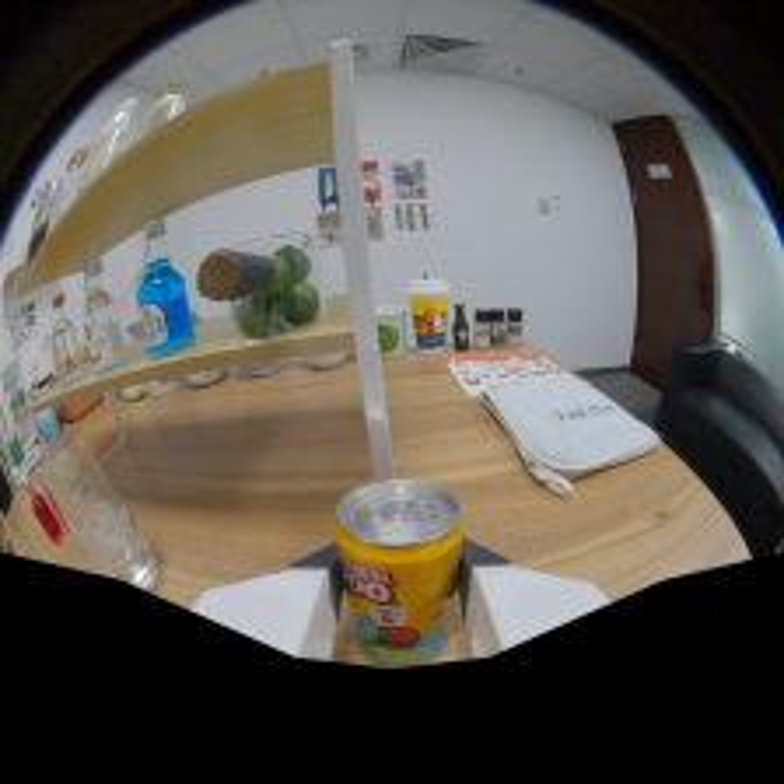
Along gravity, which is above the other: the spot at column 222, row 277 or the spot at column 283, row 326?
spot at column 222, row 277
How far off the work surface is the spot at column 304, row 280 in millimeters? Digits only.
188
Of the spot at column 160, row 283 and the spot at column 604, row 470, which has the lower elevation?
spot at column 604, row 470
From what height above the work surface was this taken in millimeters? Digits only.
191
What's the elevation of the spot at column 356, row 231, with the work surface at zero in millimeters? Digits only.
208
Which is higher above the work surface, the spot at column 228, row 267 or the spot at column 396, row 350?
spot at column 228, row 267
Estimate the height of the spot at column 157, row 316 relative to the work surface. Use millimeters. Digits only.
187
